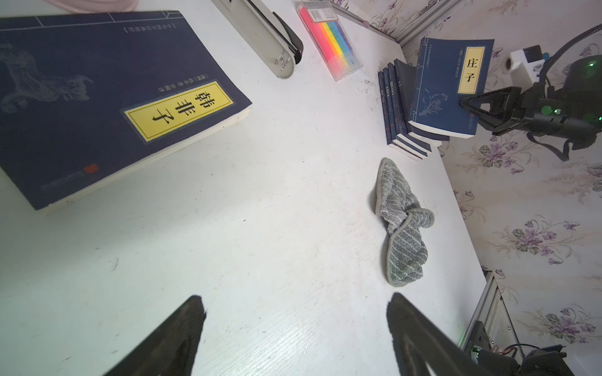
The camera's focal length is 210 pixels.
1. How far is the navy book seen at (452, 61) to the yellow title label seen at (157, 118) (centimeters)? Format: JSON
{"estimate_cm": 53.4}
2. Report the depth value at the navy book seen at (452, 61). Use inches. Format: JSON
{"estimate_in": 16.9}
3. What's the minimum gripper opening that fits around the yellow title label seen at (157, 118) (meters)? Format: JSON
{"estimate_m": 0.031}
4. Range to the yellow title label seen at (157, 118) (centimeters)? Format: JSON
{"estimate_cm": 18.8}
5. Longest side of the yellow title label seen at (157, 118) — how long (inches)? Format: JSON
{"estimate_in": 3.5}
